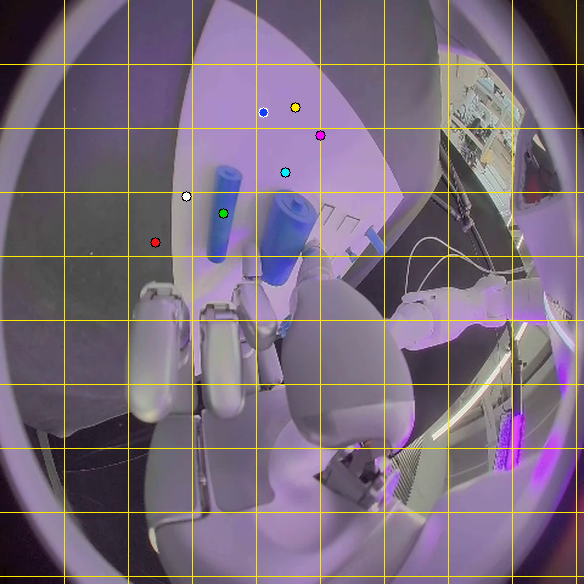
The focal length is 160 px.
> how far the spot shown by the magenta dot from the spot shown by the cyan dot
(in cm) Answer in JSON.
{"value_cm": 3.2}
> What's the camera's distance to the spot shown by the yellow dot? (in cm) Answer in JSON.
{"value_cm": 7.0}
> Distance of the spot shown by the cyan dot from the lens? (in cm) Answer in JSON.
{"value_cm": 10.0}
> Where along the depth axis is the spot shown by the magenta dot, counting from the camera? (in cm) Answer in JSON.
{"value_cm": 9.1}
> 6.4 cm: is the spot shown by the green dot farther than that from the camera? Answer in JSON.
{"value": true}
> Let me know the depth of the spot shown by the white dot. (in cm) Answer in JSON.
{"value_cm": 7.4}
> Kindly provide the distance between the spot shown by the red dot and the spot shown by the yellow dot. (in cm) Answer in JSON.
{"value_cm": 10.4}
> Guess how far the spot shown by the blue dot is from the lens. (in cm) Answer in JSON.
{"value_cm": 6.4}
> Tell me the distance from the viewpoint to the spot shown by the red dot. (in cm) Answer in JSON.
{"value_cm": 8.1}
